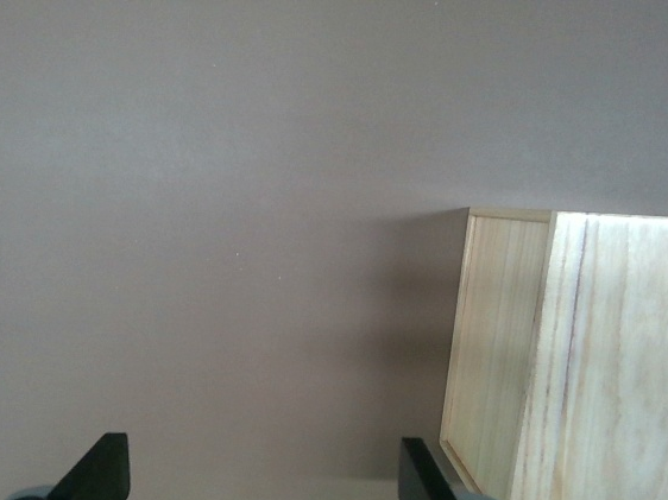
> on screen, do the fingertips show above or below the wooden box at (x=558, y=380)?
below
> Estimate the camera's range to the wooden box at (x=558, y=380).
17.4 inches
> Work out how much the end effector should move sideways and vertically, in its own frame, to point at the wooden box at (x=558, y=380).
right 10.4 inches / down 1.9 inches
